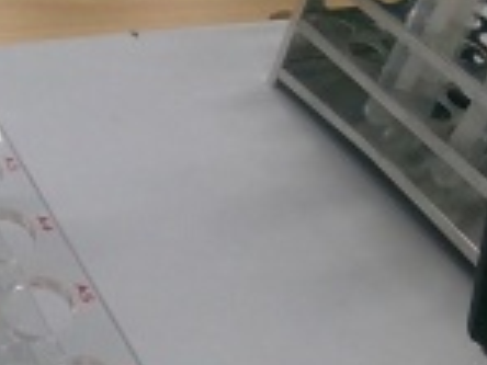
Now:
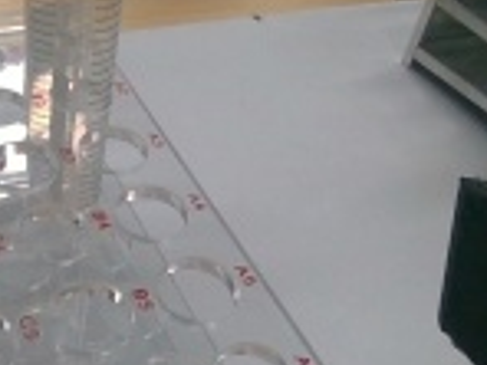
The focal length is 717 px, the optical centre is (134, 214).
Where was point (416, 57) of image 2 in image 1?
[280, 77]
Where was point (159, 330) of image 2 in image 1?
[2, 345]
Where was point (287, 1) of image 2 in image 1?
[168, 17]
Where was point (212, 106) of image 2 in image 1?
[86, 121]
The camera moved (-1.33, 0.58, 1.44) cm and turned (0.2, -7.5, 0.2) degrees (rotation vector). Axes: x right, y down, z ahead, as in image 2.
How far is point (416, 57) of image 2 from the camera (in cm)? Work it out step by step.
In image 1: (280, 77)
Lens distortion: small
Corrected for the turn = (280, 77) rotated by (-0.2, 7.5, -0.2) degrees = (380, 74)
Disparity in x = 380 - 416 = -36 px
Pixels from centre = 380 - 134 = 246 px
Depth = (focal length × move right - pixels from centre × move ahead) / disparity = (717 × (-1.33) - 246 × 1.44) / (-36) = (-953.61 - 354.24) / (-36) = -1307.85 / (-36) = 36.3 cm
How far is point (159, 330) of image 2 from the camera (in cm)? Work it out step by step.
In image 1: (2, 345)
Lens distortion: small
Corrected for the turn = (2, 345) rotated by (-0.2, 7.5, -0.2) degrees = (98, 346)
Disparity in x = 98 - 159 = -61 px
Pixels from centre = 98 - 134 = -36 px
Depth = (focal length × move right - pixels from centre × move ahead) / disparity = (717 × (-1.33) - (-36) × 1.44) / (-61) = (-953.61 - (-51.84)) / (-61) = -901.77 / (-61) = 14.8 cm
